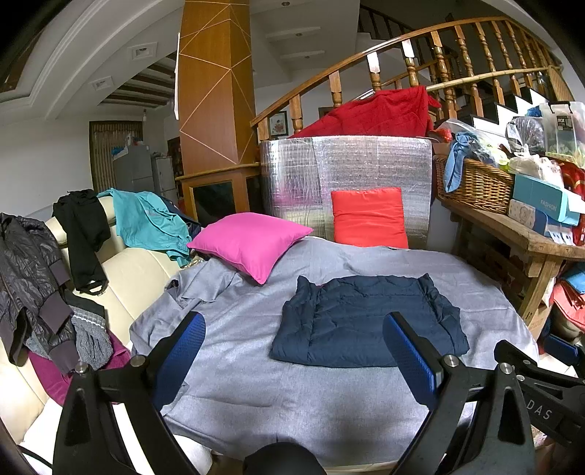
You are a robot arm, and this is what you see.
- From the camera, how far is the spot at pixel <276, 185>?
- 1305 mm.
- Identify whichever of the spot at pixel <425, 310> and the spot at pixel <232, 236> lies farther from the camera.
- The spot at pixel <232, 236>.
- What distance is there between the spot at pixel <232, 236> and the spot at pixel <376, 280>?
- 541 mm.
